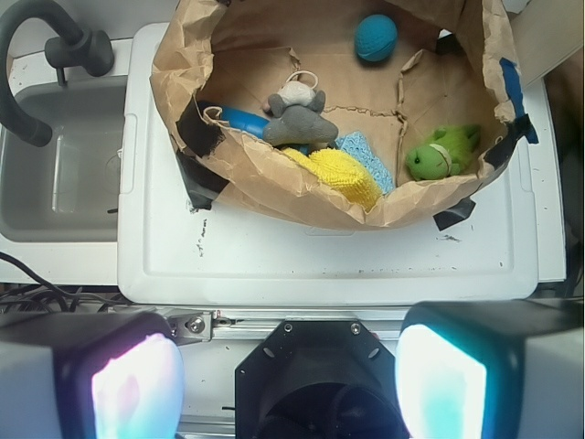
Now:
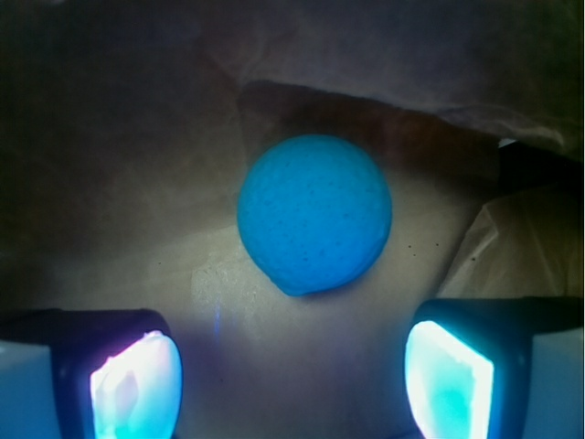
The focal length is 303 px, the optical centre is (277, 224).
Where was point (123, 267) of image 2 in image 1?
[309, 47]
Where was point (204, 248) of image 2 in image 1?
[336, 47]
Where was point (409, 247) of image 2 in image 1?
[400, 62]
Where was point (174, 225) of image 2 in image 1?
[328, 37]
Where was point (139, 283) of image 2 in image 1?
[313, 53]
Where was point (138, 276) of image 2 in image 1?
[313, 51]
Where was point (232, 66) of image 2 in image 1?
out of view
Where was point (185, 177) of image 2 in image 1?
[338, 22]
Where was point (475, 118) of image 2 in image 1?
[417, 13]
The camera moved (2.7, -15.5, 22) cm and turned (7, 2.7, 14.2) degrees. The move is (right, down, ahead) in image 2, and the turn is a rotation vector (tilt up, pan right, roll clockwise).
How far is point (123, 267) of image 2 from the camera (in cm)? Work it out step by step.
Match in image 1: (309, 47)
Lens distortion: small
Without the rotation = (309, 47) rotated by (-7, -2.7, -14.2) degrees = (256, 93)
Parallax in y = 93 − 267 = -174 px
Pixels from centre = 93 − 224 = -131 px
Depth = (focal length × move down − pixels from centre × move ahead) / parallax = (303 × (-15.5) − (-131) × 22) / (-174) = (-4696.5 − (-2882)) / (-174) = -1814.5 / (-174) = 10.4 cm
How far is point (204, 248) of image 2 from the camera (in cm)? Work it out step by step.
Match in image 1: (336, 47)
Lens distortion: small
Without the rotation = (336, 47) rotated by (-7, -2.7, -14.2) degrees = (281, 87)
Parallax in y = 87 − 248 = -161 px
Pixels from centre = 87 − 224 = -137 px
Depth = (focal length × move down − pixels from centre × move ahead) / parallax = (303 × (-15.5) − (-137) × 22) / (-161) = (-4696.5 − (-3014)) / (-161) = -1682.5 / (-161) = 10.5 cm
